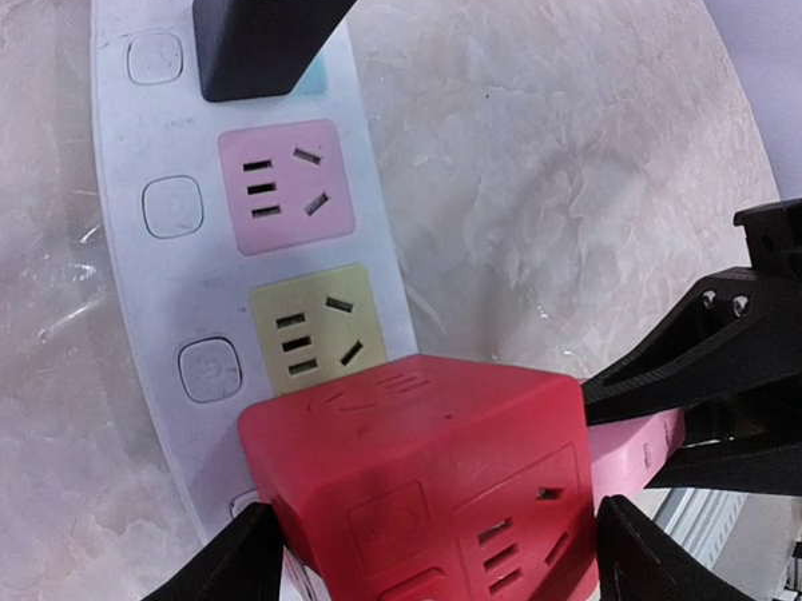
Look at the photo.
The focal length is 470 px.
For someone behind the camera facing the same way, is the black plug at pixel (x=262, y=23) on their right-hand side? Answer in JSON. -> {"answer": "no"}
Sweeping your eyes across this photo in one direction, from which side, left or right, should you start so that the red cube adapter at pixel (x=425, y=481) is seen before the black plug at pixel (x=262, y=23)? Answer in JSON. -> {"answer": "right"}
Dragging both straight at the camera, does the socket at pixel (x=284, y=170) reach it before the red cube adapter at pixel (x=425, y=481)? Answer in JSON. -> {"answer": "no"}
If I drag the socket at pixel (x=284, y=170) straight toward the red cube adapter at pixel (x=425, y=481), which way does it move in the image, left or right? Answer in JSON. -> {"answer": "right"}
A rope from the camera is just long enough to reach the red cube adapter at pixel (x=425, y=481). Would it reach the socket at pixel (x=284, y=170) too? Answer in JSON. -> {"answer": "no"}
